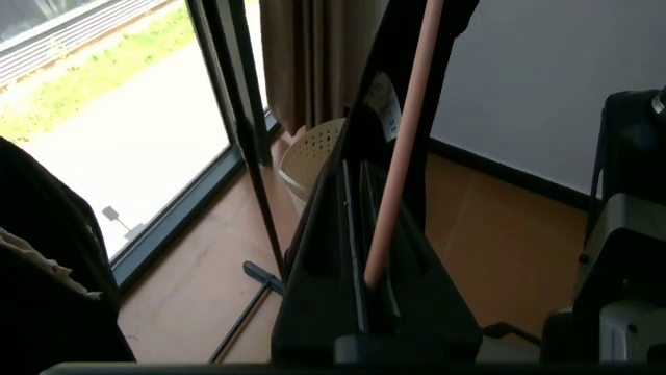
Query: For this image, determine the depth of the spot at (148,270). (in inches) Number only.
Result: 51.5
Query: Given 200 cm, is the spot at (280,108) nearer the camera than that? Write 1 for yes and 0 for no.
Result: 1
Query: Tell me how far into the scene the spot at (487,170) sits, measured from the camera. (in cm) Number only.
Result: 158.8
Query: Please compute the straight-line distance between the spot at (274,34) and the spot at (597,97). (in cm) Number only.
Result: 117.4
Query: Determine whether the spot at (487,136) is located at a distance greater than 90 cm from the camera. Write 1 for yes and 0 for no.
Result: 1
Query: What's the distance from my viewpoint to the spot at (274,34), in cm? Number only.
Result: 130.4
